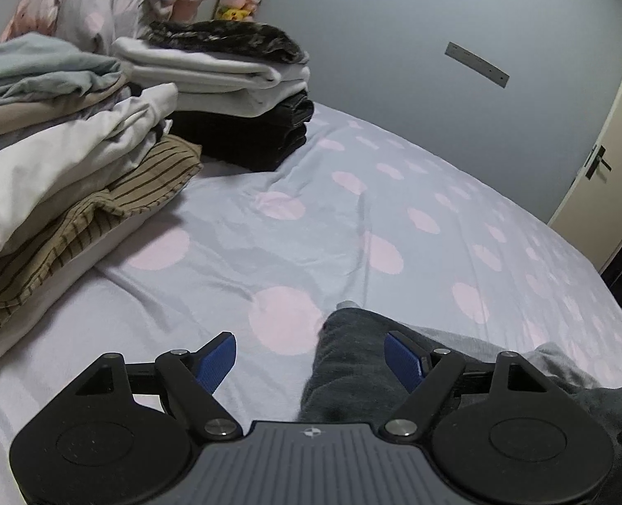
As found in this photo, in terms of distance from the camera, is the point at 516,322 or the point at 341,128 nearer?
the point at 516,322

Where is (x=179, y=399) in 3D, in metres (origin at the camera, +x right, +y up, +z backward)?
(-0.035, -0.038, -0.069)

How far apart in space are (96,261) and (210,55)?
0.934 ft

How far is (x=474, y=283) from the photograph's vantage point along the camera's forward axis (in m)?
0.425

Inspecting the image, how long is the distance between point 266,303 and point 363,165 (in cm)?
45.7

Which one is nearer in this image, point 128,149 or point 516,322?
point 128,149

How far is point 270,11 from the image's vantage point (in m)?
1.500

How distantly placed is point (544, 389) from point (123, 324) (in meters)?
0.258

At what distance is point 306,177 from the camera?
49.0 centimetres

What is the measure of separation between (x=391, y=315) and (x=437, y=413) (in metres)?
0.255

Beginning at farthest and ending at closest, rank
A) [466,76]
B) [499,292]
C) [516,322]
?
1. [466,76]
2. [499,292]
3. [516,322]

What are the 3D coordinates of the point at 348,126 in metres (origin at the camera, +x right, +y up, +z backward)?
(0.115, 0.384, -0.882)

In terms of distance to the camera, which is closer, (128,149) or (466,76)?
(128,149)

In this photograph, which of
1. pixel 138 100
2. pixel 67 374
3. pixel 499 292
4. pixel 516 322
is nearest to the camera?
pixel 67 374

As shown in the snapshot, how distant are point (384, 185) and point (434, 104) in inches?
55.34

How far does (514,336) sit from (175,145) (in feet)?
1.622

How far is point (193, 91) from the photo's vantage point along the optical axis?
1.141 feet

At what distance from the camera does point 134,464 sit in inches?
1.63

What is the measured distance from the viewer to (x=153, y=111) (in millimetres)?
244

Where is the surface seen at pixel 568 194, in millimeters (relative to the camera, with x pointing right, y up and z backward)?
(1713, 411, -1485)

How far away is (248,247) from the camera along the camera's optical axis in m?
0.322

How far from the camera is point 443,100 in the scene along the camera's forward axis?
157.4cm

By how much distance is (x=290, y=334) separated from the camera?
10.05 inches
